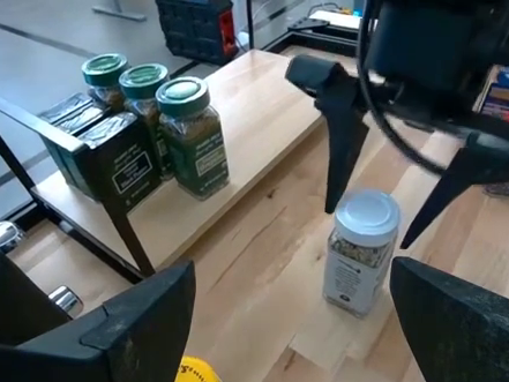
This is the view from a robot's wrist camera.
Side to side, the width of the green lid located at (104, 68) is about 4.2 cm.
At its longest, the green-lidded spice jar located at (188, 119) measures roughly 11.4 cm.
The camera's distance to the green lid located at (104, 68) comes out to 35.3 cm.
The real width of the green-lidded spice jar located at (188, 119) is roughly 5.2 cm.
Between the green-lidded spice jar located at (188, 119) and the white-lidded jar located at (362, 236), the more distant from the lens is the green-lidded spice jar.
